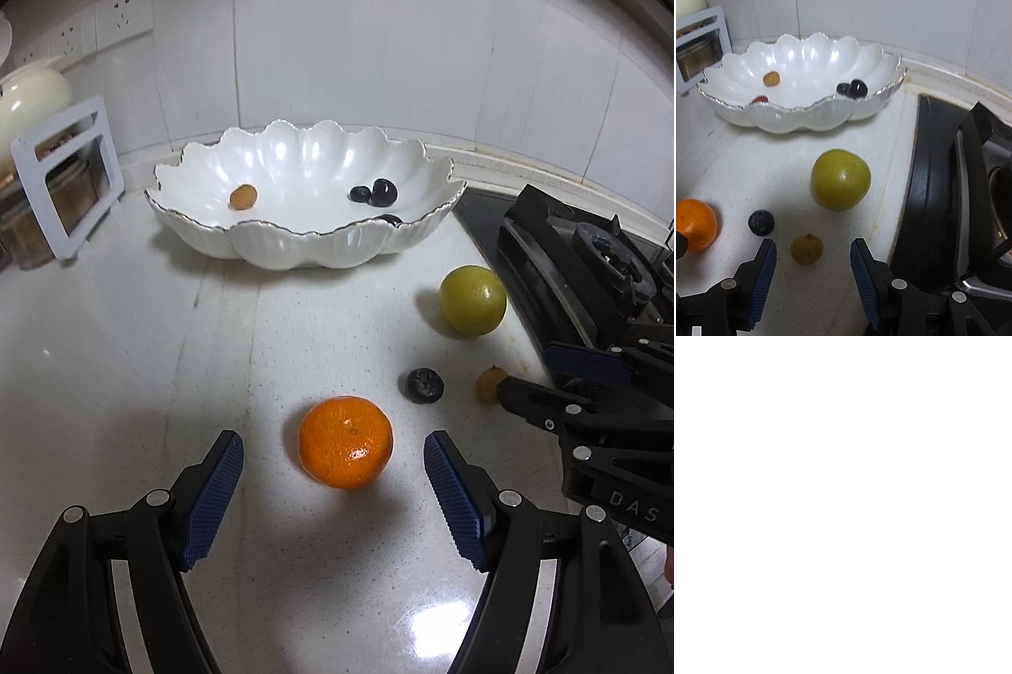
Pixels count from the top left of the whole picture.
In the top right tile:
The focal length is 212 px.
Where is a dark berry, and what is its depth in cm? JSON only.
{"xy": [760, 222], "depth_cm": 16.3}
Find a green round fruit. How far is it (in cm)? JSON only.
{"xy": [841, 180], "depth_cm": 15.0}
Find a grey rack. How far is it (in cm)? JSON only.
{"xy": [697, 51], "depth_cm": 34.2}
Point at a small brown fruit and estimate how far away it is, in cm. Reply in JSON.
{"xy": [807, 248], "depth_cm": 14.3}
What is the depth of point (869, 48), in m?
0.293
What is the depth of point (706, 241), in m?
0.151
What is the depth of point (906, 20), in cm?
25.5
